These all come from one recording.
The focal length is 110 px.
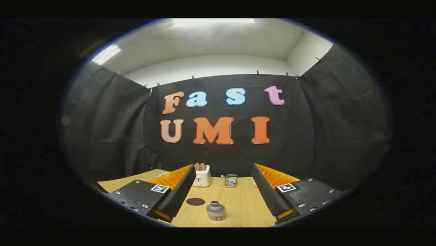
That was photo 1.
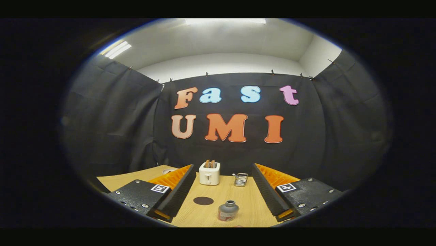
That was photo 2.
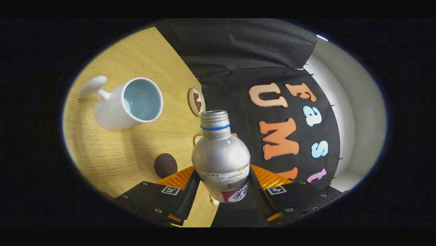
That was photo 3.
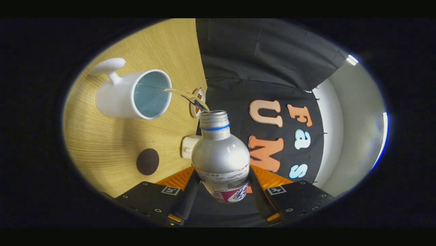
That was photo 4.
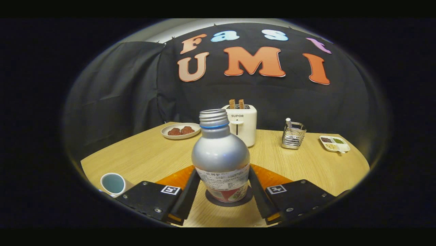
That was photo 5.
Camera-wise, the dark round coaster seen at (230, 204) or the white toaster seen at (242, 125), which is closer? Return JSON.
{"answer": "dark round coaster"}
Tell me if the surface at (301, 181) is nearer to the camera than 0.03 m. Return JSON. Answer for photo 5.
{"answer": false}
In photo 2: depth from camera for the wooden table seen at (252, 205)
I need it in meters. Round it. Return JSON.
{"answer_m": 0.45}
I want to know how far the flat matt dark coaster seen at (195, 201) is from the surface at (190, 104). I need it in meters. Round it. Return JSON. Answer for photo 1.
{"answer_m": 1.01}
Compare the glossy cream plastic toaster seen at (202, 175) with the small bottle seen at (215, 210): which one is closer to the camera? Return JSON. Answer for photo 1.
{"answer": "small bottle"}
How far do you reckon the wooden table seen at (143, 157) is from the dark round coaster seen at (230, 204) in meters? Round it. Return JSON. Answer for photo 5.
{"answer_m": 0.36}
